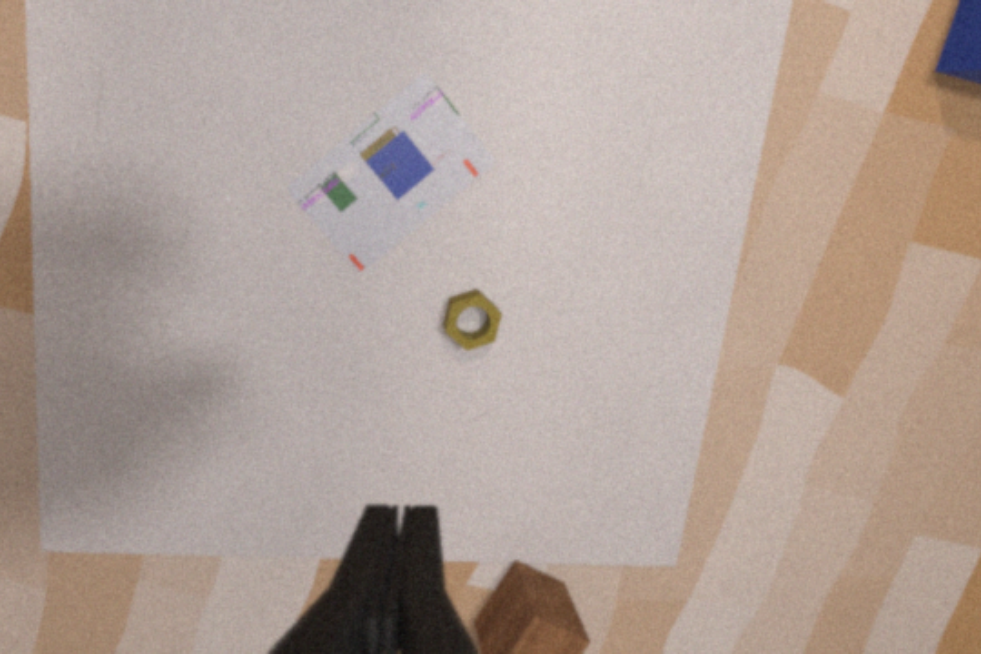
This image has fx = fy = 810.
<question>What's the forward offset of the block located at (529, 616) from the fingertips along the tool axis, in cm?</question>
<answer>24.3 centimetres</answer>
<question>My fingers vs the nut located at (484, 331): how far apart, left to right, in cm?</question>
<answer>2.1 centimetres to the right</answer>
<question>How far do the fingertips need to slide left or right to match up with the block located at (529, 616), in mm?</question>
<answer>44 millimetres to the right</answer>
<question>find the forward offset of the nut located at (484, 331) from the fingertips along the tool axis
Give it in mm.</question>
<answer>266 millimetres</answer>
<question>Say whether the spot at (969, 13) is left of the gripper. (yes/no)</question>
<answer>No</answer>
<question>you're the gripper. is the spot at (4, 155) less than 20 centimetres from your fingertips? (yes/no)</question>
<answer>No</answer>
